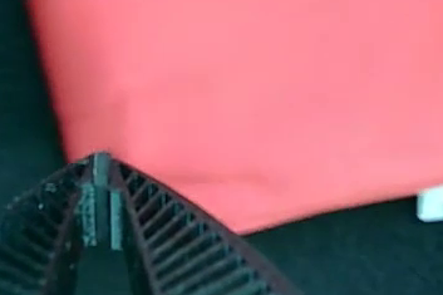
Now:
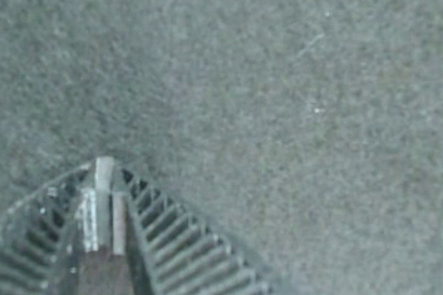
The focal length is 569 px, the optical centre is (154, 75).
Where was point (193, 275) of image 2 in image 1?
moved
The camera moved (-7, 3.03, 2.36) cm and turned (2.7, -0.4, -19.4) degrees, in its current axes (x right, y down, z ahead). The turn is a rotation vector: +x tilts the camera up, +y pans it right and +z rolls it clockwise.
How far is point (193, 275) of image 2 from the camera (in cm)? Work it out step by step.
Same point in image 1: it moved, so can't triangulate
Depth ≈ 9.5 cm
